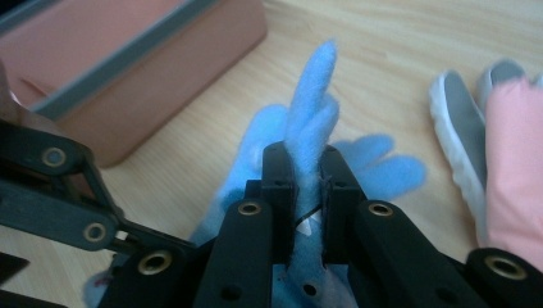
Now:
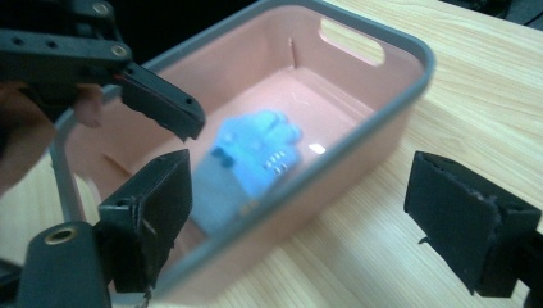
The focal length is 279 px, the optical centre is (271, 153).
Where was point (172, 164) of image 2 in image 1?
on the gripper
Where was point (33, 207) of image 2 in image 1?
out of view
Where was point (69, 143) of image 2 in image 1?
out of view
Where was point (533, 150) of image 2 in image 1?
[357, 20]
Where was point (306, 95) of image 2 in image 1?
hidden
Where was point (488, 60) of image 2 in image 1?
out of view
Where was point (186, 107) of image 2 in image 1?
out of view
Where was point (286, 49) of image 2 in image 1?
out of view
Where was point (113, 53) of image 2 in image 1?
moved
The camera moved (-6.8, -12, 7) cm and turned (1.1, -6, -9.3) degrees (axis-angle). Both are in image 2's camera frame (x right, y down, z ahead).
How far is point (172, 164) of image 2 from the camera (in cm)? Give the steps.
Match in image 1: it moves with the camera, so can't triangulate
Estimated depth ≈ 8.0 cm
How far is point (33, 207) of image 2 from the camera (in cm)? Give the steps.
Match in image 1: out of view, so can't triangulate
Estimated depth ≈ 29.8 cm
